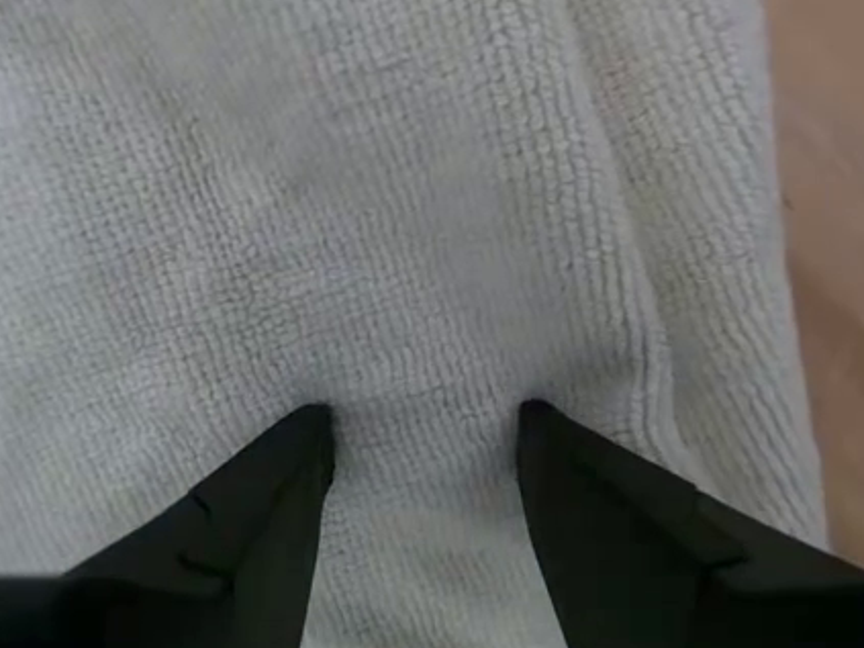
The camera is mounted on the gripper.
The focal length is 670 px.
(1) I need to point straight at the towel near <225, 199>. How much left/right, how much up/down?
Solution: 1.3in left, then 1.5in up.
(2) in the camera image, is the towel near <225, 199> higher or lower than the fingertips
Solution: Higher.
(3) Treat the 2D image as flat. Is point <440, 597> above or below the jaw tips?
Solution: Below.
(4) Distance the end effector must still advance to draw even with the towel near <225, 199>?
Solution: 0.3in.
